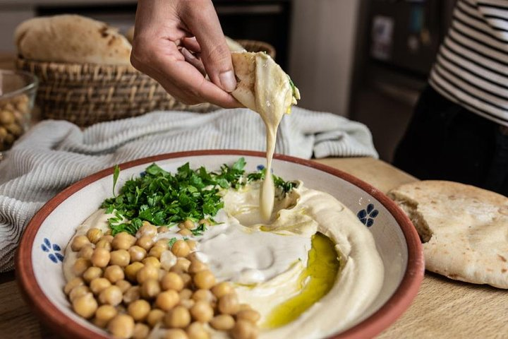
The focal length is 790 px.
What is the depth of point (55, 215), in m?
0.718
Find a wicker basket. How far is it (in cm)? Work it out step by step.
Position in the image: (105, 91)
Endpoints: (37, 95), (274, 55)
Apparent span = sqrt((274 - 37)^2 + (95 - 55)^2) = 240 px
Real span: about 30.3 cm
Distance = focal length * real span / apparent span = 790 * 30.3 / 240 = 99.7 cm
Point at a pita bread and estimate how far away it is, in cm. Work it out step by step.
Position in the image: (72, 41)
Endpoints: (14, 34), (131, 48)
Apparent span = sqrt((131 - 14)^2 + (48 - 34)^2) = 118 px
Real span: about 14.9 cm
Distance = focal length * real span / apparent span = 790 * 14.9 / 118 = 99.8 cm
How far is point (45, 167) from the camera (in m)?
0.819
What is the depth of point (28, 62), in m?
1.000
